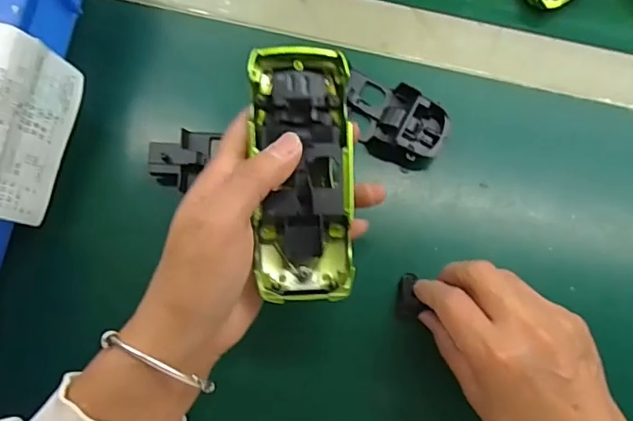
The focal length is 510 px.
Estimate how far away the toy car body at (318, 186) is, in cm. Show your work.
Edges: (298, 46), (303, 301)
Physical size ≈ 13.9 cm
Size in pixels = sqrt((303 - 298)^2 + (301 - 46)^2) = 255 px
Depth = focal length * physical size / size in pixels = 510 * 13.9 / 255 = 27.8 cm
